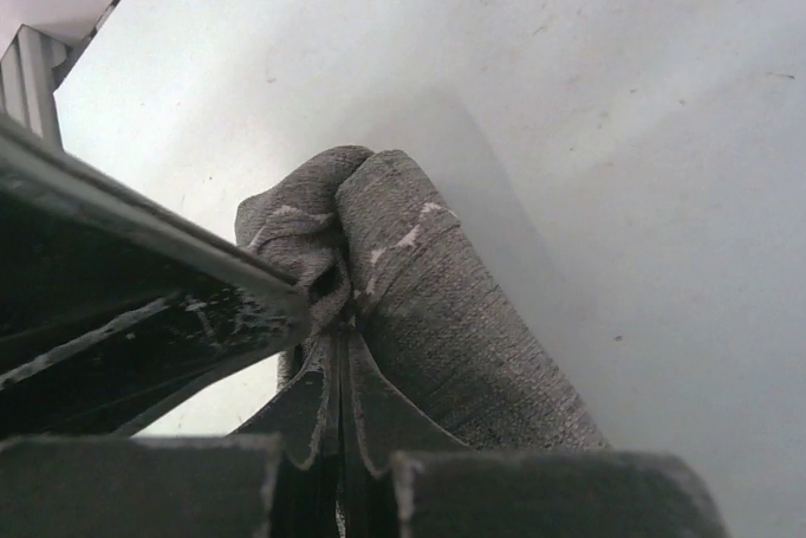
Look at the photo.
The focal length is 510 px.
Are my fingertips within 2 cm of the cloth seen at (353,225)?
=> No.
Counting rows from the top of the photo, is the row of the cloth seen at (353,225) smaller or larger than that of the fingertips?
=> Smaller.
